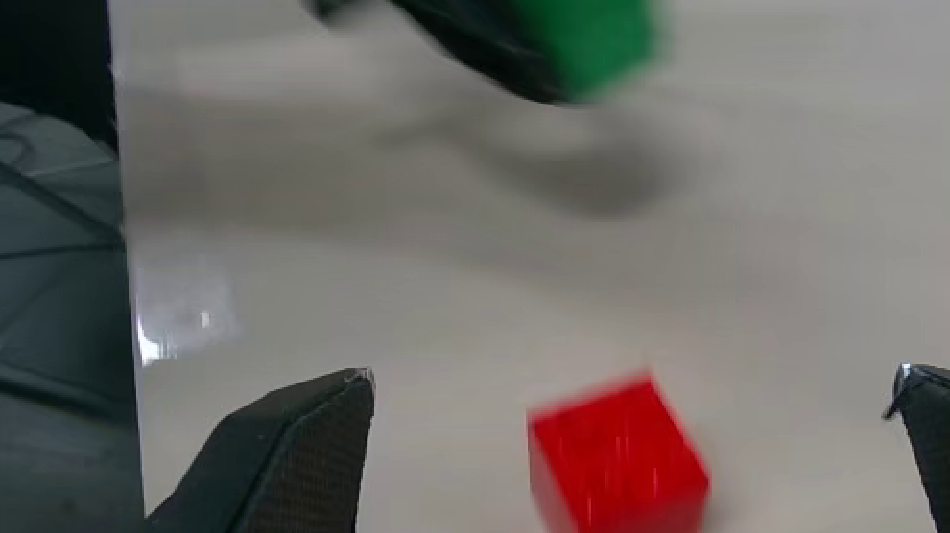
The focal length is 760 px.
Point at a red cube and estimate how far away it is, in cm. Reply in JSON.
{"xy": [615, 476], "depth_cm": 16.1}
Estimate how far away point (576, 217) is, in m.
0.26
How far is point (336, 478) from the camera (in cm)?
8.6
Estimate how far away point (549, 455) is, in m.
0.16
